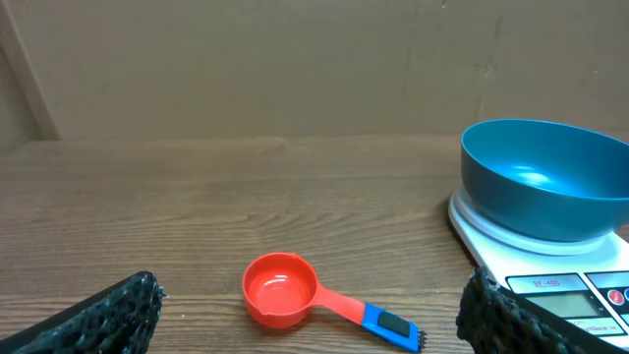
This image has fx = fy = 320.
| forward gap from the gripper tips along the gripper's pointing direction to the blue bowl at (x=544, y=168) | 27.3 cm |
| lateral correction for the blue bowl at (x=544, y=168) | right |
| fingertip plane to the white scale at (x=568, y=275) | 14.3 cm |
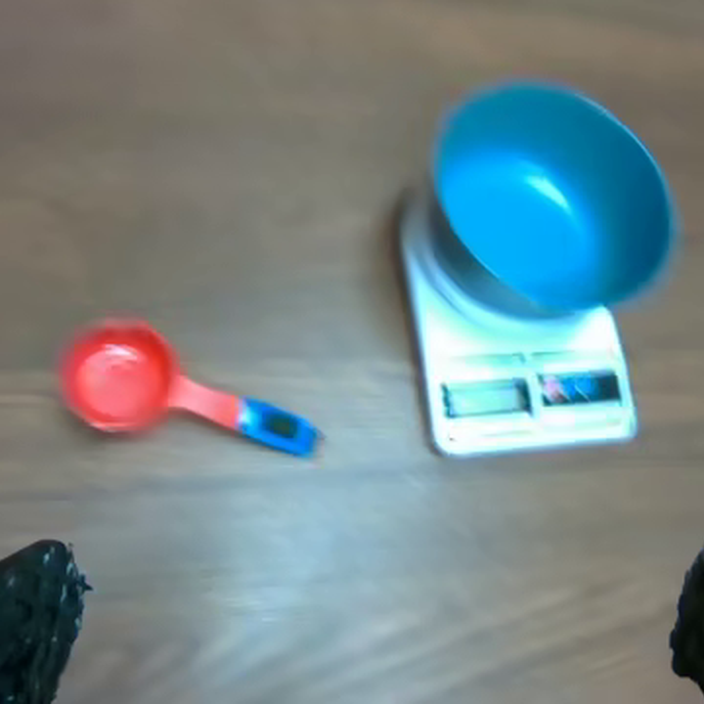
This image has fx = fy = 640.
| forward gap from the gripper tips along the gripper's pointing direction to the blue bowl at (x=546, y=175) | 41.4 cm |
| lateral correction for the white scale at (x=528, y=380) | right |
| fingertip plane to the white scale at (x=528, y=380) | 31.9 cm |
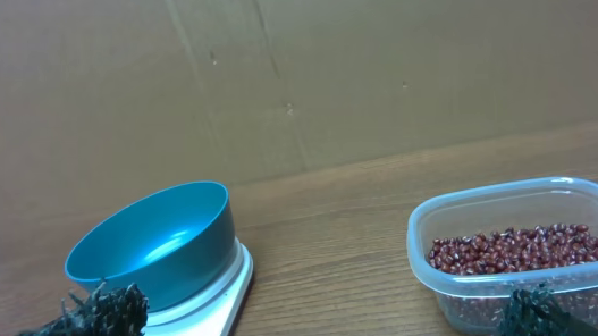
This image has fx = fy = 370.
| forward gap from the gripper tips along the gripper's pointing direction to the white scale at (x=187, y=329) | 17.8 cm |
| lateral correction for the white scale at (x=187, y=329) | left |
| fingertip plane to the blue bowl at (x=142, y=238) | 29.4 cm |
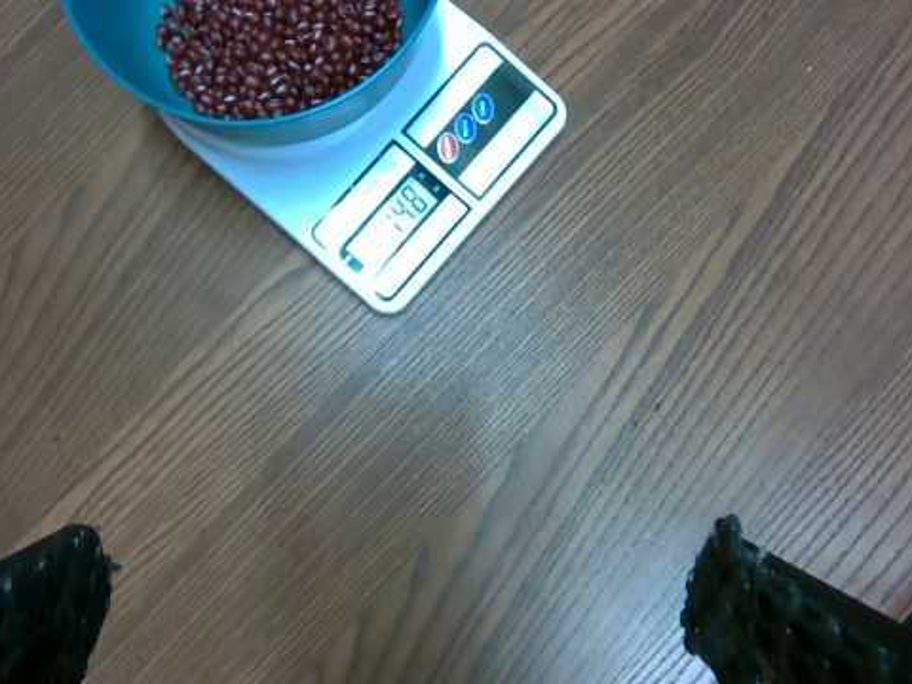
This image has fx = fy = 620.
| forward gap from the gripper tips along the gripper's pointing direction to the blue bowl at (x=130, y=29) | 25.2 cm |
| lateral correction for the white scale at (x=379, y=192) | left |
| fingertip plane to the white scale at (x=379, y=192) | 25.4 cm |
